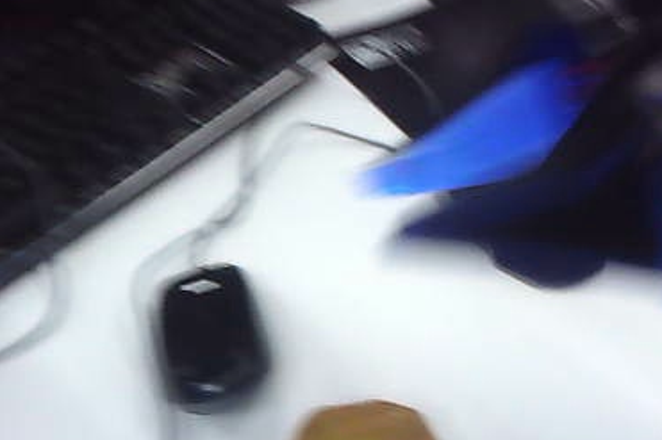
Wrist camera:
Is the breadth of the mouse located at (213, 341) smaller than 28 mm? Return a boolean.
false
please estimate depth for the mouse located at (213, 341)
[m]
approx. 0.393 m
